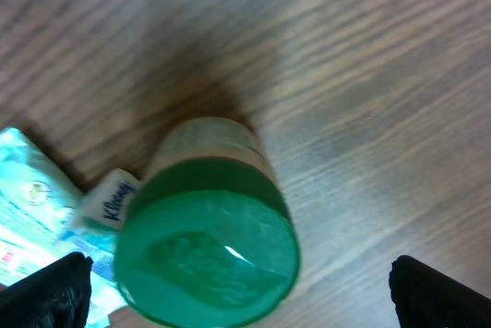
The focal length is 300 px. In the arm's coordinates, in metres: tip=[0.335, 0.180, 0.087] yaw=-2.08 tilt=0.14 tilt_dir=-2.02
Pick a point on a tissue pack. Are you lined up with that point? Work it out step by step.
Tissue pack: pixel (11, 217)
Spot straight below the gripper: (244, 254)
Error right in the image ~ -0.111 m
Error up in the image ~ -0.016 m (measured in the arm's xy plane; from this camera angle, the point appears above the landing spot)
Image right, in the arm's axes = (cos(yaw), sin(yaw)) = (cos(-2.08), sin(-2.08)) = (-0.487, -0.873)
Image up, in the arm's axes = (-sin(yaw), cos(yaw)) = (0.873, -0.487)
Move = error right * image right + error up * image up = -0.111 * (-0.487, -0.873) + (-0.016) * (0.873, -0.487) = (0.040, 0.105) m
Target = tip + move = (0.335, 0.180) + (0.040, 0.105) = (0.375, 0.285) m
Distance to move = sqrt(0.040**2 + 0.105**2) = 0.112 m
Lined up (within 0.02 m)? 0.112 >= 0.02, so no
